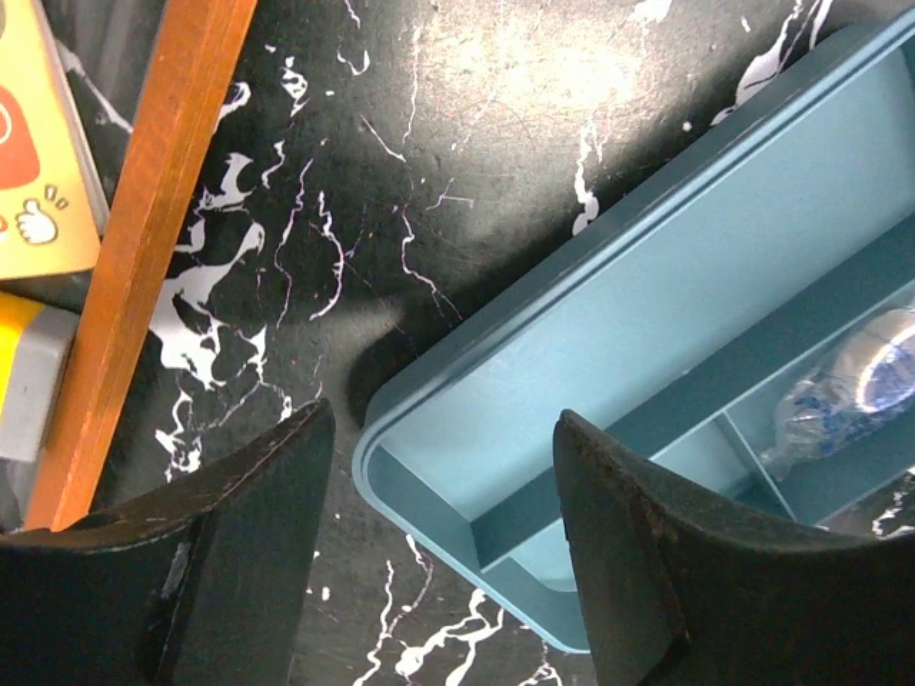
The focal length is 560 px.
Lateral offset direction of the teal divided tray located at (x=668, y=325) relative to the TCP: left or right?
right

How far forward is the teal divided tray located at (x=668, y=325), measured from the fingertips along where the gripper points, in centimetres?
5.1cm

